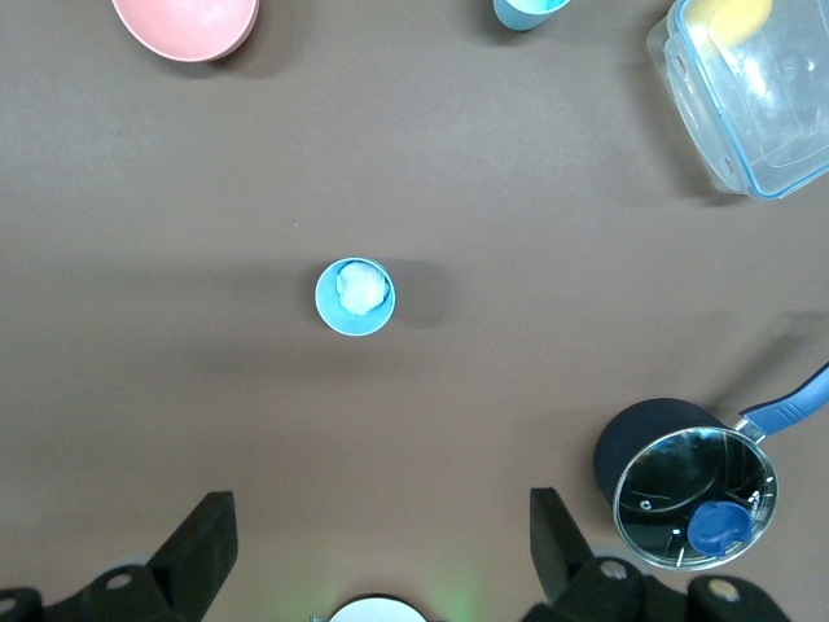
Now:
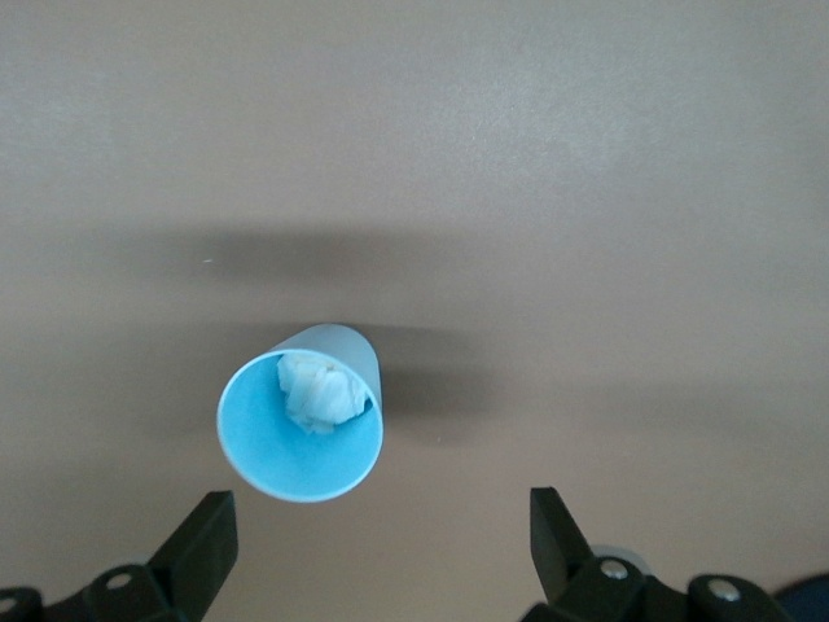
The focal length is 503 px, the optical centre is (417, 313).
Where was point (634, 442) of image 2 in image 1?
[534, 321]
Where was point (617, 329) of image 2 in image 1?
[519, 257]
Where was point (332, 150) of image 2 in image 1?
[365, 165]
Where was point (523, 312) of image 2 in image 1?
[469, 249]
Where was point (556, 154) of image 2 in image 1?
[481, 164]
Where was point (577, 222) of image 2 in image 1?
[494, 199]
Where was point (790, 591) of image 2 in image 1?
[628, 407]
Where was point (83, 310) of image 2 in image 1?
[228, 255]
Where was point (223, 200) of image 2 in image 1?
[307, 192]
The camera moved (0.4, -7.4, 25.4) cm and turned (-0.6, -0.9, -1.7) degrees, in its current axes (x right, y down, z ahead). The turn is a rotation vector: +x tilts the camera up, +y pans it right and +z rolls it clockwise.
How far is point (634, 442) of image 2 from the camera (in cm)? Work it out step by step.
In image 1: (534, 321)
Lens distortion: small
With the camera's turn undone = (534, 321) rotated by (0.6, 0.9, 1.7) degrees = (542, 319)
Shift in y = 319 - 442 = -123 px
Pixels from centre = 319 - 313 = 6 px
Depth = (focal length · move down - pixels from centre · move ahead) / shift = (503 · (-7.4) - 6 · 25.4) / (-123) = (-3722.2 - 152.4) / (-123) = -3874.6 / (-123) = 31.5 cm
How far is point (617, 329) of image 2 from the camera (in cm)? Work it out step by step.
In image 1: (519, 257)
Lens distortion: small
With the camera's turn undone = (519, 257) rotated by (0.6, 0.9, 1.7) degrees = (529, 255)
Shift in x = 529 - 617 = -88 px
Pixels from centre = 529 - 417 = 112 px
Depth = (focal length · move right - pixels from centre · move ahead) / shift = (503 · 0.4 - 112 · 25.4) / (-88) = (201.2 - 2844.8) / (-88) = -2643.6 / (-88) = 30.0 cm
